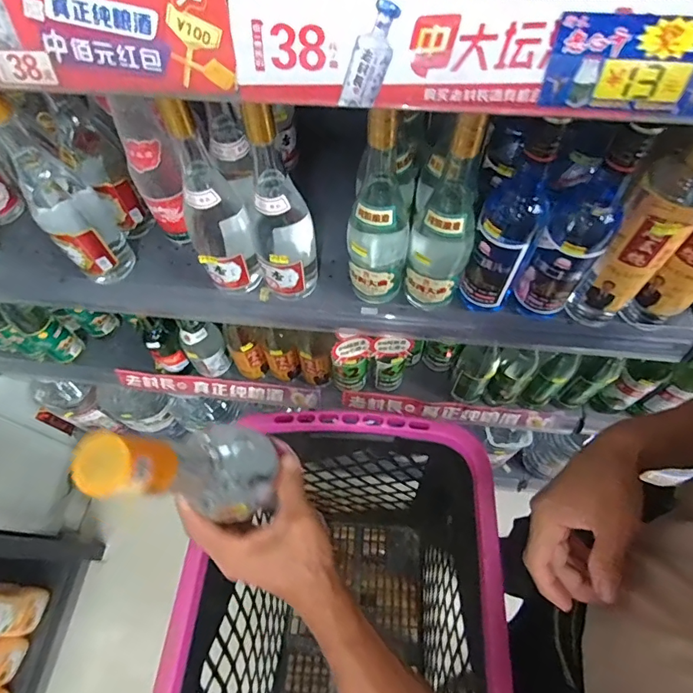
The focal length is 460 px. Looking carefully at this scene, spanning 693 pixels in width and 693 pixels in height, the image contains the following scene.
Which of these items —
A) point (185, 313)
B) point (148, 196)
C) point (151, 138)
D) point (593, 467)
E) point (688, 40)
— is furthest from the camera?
point (185, 313)

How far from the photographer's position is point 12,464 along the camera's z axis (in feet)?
3.607

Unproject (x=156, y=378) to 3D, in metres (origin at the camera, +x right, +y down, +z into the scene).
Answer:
(-0.383, 0.065, 0.921)

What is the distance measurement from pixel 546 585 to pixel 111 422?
1.111m

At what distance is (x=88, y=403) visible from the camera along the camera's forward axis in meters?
1.070

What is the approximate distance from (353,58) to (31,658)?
1386mm

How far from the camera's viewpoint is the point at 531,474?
1.136 metres

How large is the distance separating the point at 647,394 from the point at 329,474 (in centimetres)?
55.0

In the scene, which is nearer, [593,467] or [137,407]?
[593,467]

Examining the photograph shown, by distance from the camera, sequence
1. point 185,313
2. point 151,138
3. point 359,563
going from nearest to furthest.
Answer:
1. point 151,138
2. point 185,313
3. point 359,563

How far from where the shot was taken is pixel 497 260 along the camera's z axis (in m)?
0.491

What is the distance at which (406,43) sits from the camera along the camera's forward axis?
28.9 cm

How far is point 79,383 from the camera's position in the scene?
1020mm

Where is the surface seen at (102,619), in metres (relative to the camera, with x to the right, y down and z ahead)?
(-0.625, 0.699, 1.172)

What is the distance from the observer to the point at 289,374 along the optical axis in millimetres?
890

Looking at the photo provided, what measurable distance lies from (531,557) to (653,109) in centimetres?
33.4

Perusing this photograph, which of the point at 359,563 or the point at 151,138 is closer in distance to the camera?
the point at 151,138

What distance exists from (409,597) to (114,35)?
101.5cm

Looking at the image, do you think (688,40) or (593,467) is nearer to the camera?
(688,40)

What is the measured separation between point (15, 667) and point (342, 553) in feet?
2.495

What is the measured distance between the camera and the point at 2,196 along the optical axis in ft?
2.101

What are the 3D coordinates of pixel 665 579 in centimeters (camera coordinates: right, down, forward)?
(21.3, 15.5, 30.4)

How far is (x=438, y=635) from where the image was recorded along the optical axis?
0.708m
